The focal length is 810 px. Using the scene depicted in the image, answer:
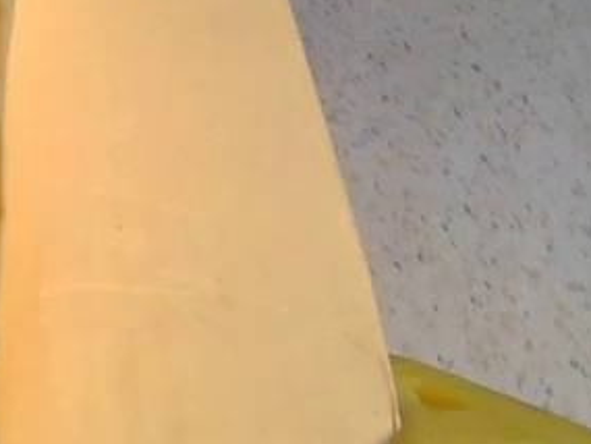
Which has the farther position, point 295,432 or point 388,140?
point 388,140

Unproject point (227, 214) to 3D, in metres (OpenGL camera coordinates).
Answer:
(-0.007, 0.001, -0.081)

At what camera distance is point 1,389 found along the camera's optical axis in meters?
0.065

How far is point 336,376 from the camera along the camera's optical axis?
0.074 metres

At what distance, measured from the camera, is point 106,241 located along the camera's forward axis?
0.076 m

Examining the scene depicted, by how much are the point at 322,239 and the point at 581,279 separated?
21.6 centimetres

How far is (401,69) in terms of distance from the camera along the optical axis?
1.024 ft

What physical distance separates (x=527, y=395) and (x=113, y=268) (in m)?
0.197

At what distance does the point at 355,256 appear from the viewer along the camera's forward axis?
0.082 meters

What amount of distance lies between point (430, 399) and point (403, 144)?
0.693 feet

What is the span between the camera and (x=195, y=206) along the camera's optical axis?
8.1 cm

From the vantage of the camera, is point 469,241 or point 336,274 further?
point 469,241

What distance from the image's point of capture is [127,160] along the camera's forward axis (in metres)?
0.082

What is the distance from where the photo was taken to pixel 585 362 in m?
0.261

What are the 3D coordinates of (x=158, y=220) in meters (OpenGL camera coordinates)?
(-0.013, 0.000, -0.079)

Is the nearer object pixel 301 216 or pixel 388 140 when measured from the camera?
pixel 301 216
